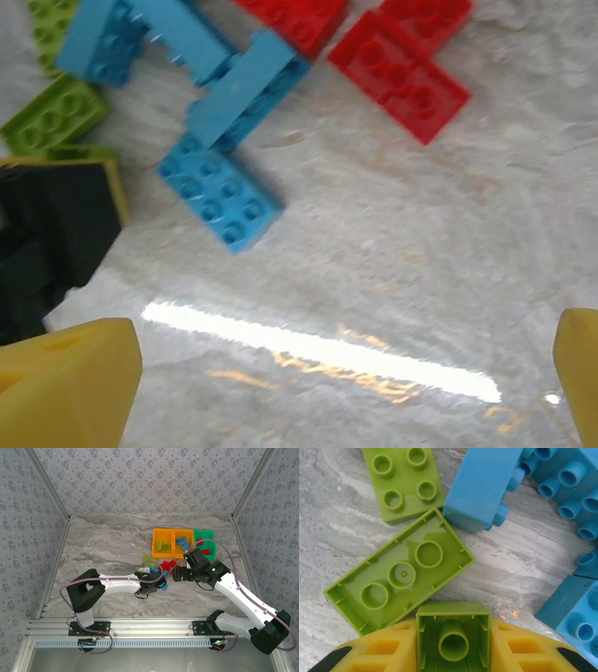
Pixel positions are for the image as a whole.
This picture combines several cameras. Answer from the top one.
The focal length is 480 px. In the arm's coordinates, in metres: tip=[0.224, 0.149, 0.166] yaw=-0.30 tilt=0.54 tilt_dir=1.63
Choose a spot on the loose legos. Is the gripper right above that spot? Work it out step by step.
Loose legos: at (266, 43)
Going straight down, the gripper lands at: (408, 242)
Error right in the image ≈ -0.061 m
Error up in the image ≈ 0.097 m
Image right, in the arm's axes = (cos(yaw), sin(yaw)) = (cos(-0.30), sin(-0.30)) = (0.955, -0.296)
Image up, in the arm's axes = (-sin(yaw), cos(yaw)) = (0.296, 0.955)
Move = error right × image right + error up × image up = -0.061 × (0.955, -0.296) + 0.097 × (0.296, 0.955) = (-0.030, 0.111) m
Goal = tip + move = (0.224, 0.149) + (-0.030, 0.111) = (0.194, 0.260) m
Distance to move = √((-0.030)² + 0.111²) = 0.115 m
Lined up (within 0.02 m)? 0.115 ≥ 0.02, so no
